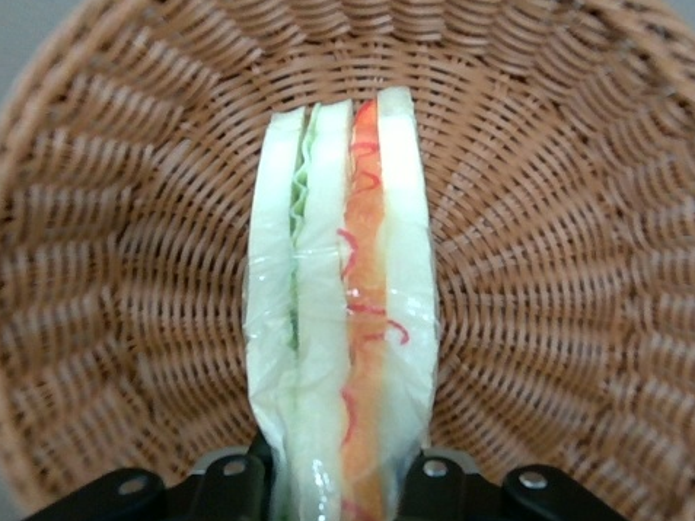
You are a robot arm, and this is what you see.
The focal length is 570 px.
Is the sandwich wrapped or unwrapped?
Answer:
The sandwich is wrapped in clear plastic.
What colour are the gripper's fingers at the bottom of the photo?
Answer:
The gripper's fingers are black.
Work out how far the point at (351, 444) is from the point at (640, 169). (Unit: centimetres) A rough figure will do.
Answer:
It's about 16 centimetres.
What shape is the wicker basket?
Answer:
Round, like a bowl
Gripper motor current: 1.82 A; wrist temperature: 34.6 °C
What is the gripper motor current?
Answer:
The gripper motor current is 1.82 A.
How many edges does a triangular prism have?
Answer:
A triangular prism has nine edges.
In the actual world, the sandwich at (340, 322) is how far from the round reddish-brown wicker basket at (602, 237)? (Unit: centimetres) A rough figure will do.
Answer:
About 14 centimetres.
